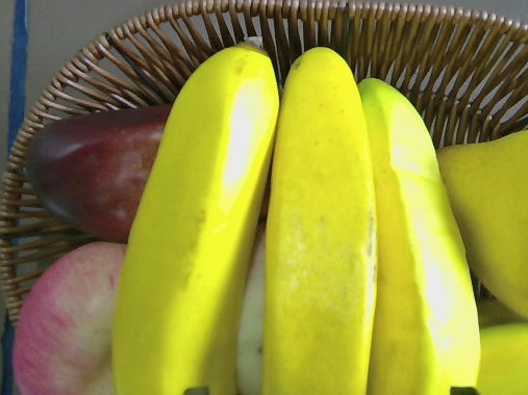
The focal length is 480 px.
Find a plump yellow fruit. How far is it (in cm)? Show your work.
Location: (320, 226)
Endpoints: (268, 220), (375, 223)
Size in pixels = sqrt((375 - 268)**2 + (223 - 220)**2) = 107 px
True size ~ 3.6 cm
Distance = focal length * true size / size in pixels = 480 * 3.6 / 107 = 16.1 cm
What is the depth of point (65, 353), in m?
0.182
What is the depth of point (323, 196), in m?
0.157
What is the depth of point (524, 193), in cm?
17.6
